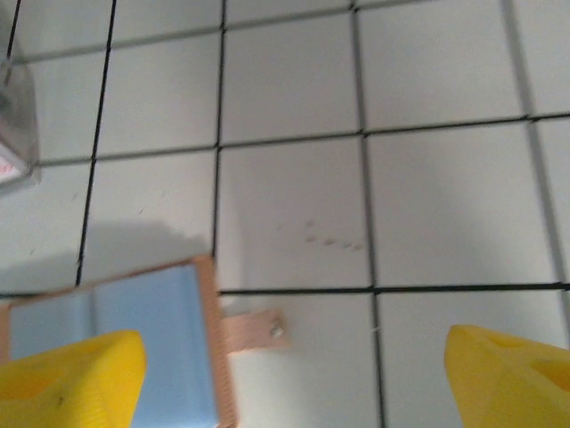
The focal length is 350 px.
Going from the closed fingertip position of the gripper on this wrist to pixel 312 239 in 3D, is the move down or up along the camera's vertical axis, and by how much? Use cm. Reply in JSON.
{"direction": "up", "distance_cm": 2.1}

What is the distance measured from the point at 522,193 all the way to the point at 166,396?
239 millimetres

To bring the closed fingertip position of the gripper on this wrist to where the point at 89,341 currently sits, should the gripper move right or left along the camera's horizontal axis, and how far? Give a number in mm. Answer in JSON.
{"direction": "left", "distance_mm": 49}

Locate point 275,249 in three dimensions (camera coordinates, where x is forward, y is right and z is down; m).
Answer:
(0.222, -0.006, 0.020)

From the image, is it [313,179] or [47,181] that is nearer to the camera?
[313,179]

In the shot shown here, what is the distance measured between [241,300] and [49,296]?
0.14m

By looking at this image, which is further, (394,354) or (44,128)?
(44,128)

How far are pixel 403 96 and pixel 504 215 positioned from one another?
0.318 ft

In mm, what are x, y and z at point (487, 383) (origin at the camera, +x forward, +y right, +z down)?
(74, 43, 35)

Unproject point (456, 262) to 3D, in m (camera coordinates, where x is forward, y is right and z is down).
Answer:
(0.201, 0.099, 0.026)

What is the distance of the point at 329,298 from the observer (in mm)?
209

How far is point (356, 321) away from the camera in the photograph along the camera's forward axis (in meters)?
0.20

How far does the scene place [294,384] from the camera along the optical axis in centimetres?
20.1

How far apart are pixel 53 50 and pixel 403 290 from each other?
33.9cm

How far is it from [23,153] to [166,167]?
114mm

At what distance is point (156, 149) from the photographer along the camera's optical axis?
25.6 centimetres

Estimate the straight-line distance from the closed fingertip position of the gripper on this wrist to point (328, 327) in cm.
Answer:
11.8

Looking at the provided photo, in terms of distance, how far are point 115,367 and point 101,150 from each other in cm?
22.7

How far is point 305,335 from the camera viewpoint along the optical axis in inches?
8.12

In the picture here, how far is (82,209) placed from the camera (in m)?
0.26

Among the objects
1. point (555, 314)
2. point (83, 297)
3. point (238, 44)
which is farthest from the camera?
point (238, 44)

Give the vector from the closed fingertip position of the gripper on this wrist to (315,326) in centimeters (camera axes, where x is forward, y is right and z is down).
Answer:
(11.3, 1.6, 3.0)

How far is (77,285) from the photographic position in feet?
0.79

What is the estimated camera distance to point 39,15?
0.31 meters

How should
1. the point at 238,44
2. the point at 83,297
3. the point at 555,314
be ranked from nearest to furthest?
1. the point at 555,314
2. the point at 83,297
3. the point at 238,44

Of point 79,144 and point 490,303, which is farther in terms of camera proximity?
point 79,144

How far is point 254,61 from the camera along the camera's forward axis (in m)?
0.26
